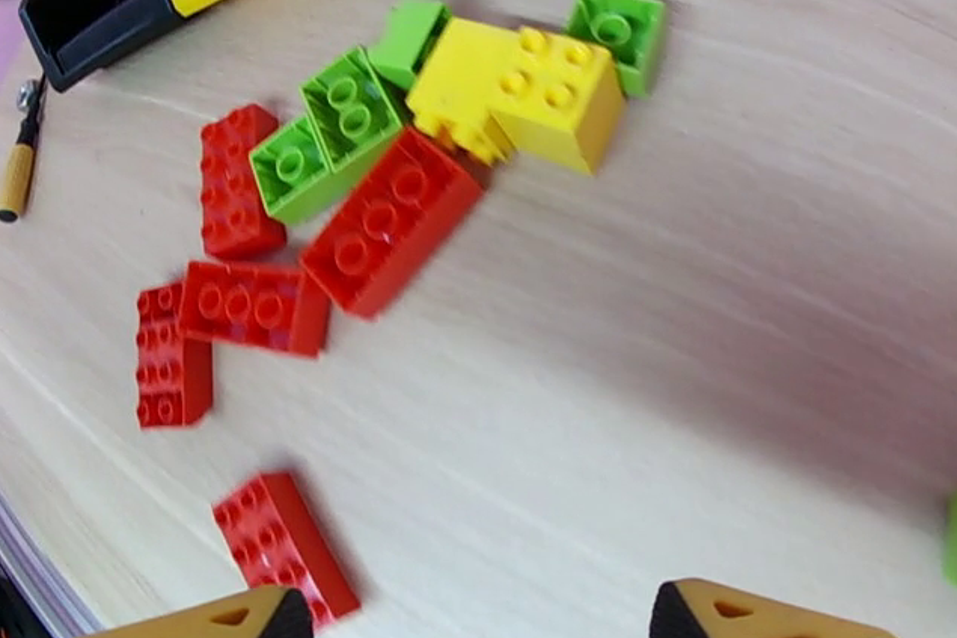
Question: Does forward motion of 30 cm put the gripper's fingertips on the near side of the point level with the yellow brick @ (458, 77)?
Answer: no

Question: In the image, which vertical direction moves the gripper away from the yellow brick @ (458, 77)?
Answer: down

